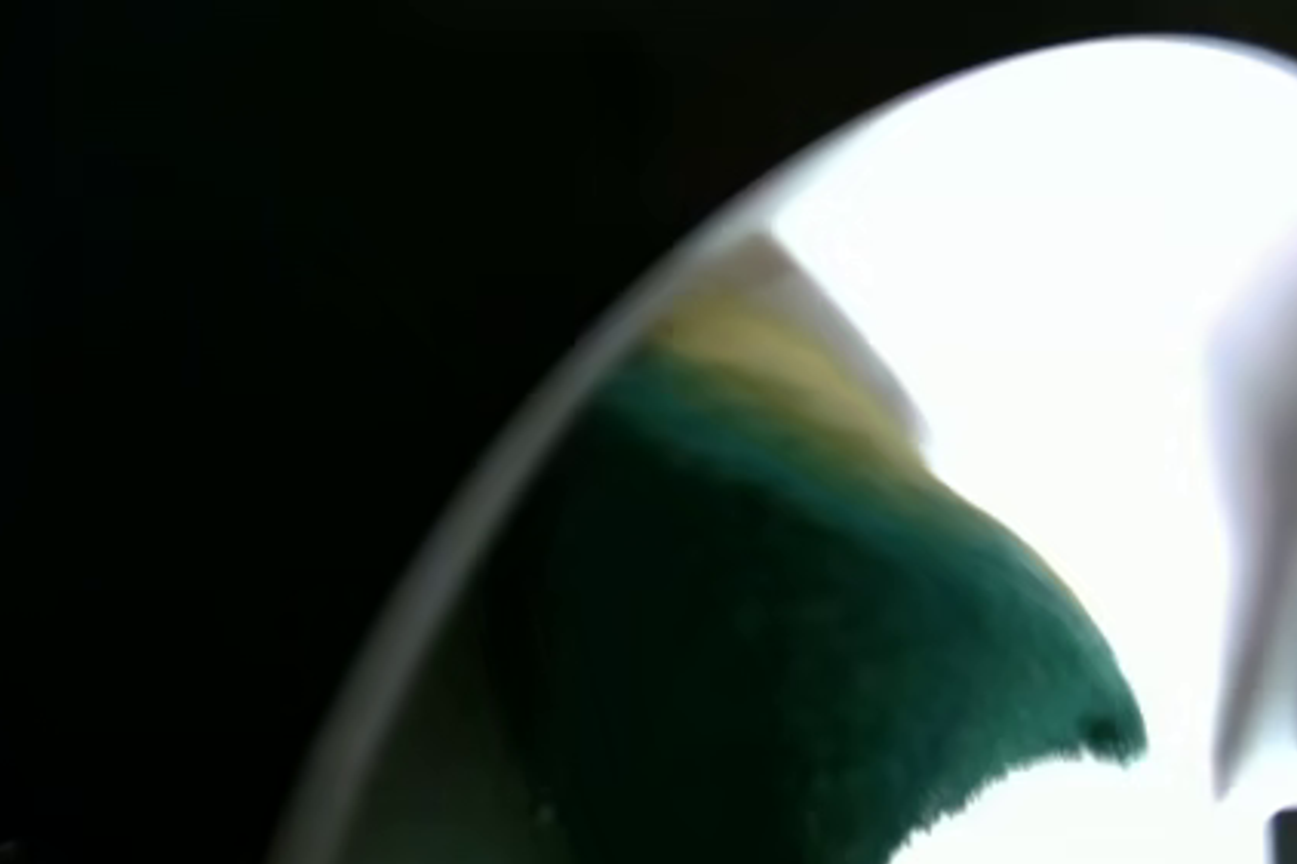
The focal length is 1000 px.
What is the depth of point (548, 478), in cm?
8.7
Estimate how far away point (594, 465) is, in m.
0.09
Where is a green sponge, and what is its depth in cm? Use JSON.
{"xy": [800, 650], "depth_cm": 7.8}
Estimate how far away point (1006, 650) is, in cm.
8.1
